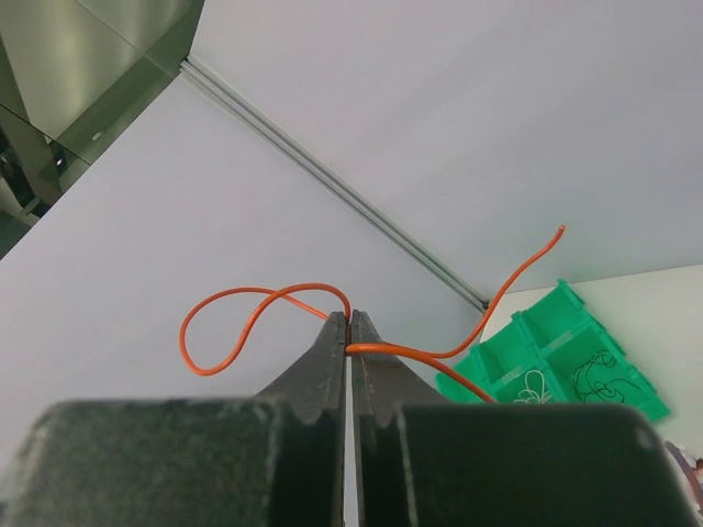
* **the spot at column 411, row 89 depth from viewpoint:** 72.3 cm
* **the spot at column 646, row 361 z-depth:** 72.0 cm
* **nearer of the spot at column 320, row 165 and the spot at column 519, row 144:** the spot at column 519, row 144
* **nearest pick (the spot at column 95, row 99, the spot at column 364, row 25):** the spot at column 364, row 25
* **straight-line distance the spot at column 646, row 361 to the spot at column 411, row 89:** 61.0 cm
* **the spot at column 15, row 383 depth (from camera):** 68.1 cm
